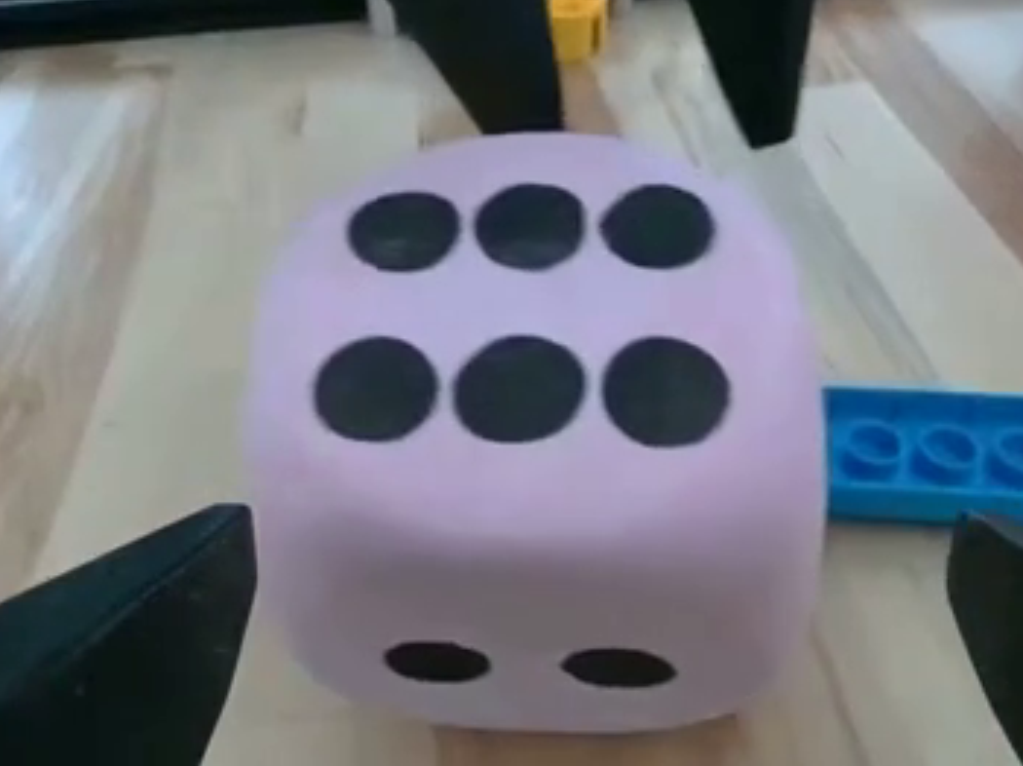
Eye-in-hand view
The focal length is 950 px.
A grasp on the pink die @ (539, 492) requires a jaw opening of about three inches.
